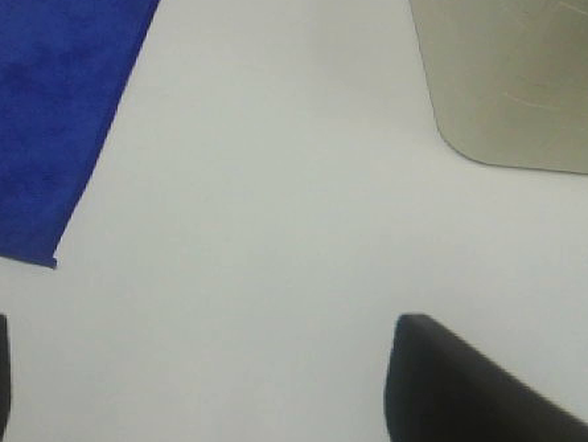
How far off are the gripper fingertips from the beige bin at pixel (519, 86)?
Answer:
29.2 centimetres away.
